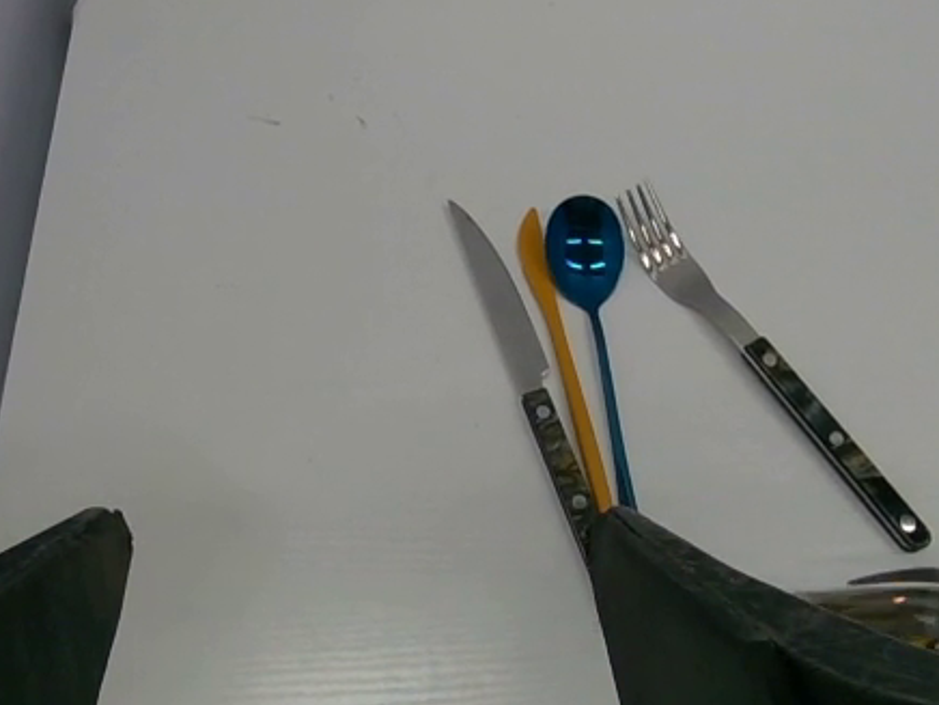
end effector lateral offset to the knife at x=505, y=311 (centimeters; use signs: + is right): 6.4
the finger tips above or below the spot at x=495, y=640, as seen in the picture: above
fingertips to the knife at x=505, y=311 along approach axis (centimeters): 22.8
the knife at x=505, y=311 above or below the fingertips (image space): above
